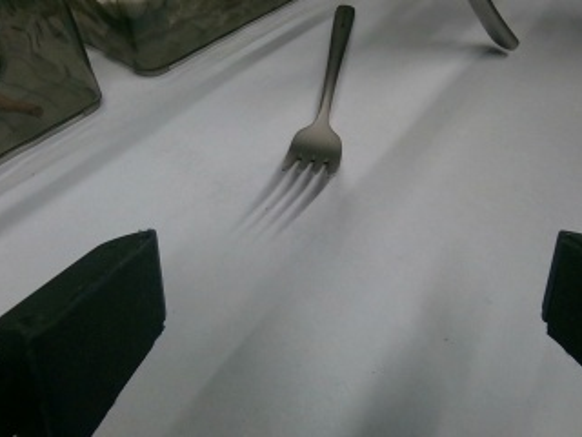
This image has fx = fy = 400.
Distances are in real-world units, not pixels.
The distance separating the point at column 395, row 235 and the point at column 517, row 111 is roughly 120 mm.
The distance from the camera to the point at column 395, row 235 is 154 mm.
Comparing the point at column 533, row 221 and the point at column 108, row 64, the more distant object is the point at column 108, row 64.
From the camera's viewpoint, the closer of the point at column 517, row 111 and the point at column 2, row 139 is the point at column 2, row 139.
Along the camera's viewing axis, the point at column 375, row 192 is 168 mm out.
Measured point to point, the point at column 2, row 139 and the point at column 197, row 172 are 76 mm apart.
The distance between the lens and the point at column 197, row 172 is 170 mm.
